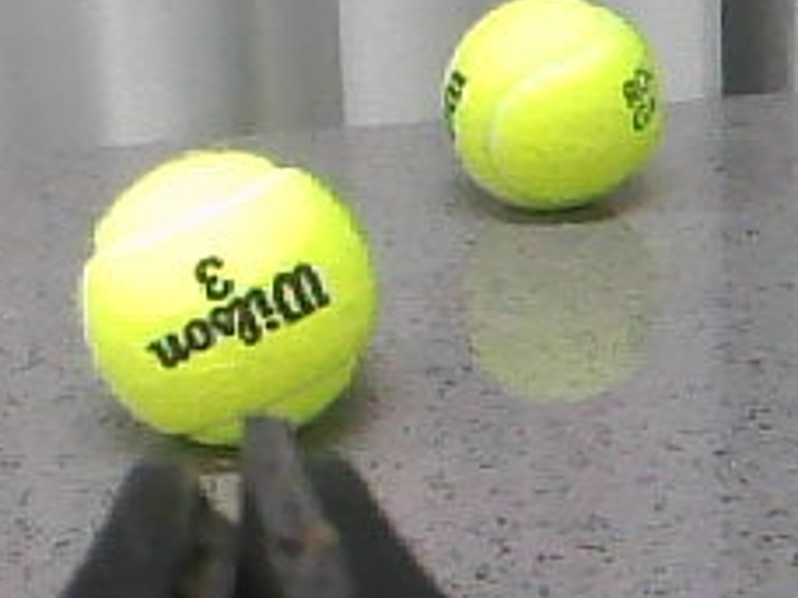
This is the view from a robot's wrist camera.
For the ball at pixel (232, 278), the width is 7 cm.
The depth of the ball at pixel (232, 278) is 37 cm.
